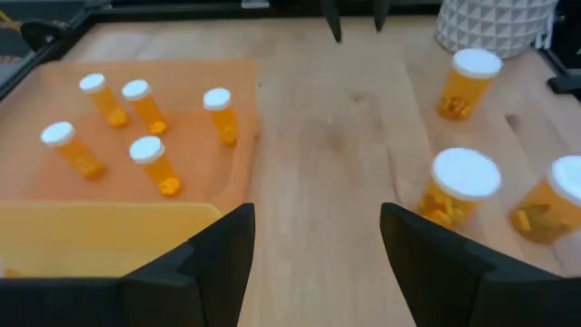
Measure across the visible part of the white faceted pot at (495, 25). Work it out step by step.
Actual size ≈ 15.4 cm
Opposite edges: (436, 29), (551, 29)
Size in pixels = 551 − 436 = 115 px
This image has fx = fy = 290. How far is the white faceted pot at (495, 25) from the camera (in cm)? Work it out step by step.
Depth = focal length × actual size ÷ size in pixels = 290 × 15.4 ÷ 115 = 38.8 cm
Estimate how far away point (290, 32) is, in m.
0.477
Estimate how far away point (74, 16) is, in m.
0.513
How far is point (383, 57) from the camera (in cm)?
41.8
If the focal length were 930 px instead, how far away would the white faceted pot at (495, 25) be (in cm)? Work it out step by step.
Depth = focal length × actual size ÷ size in pixels = 930 × 15.4 ÷ 115 = 124.5 cm
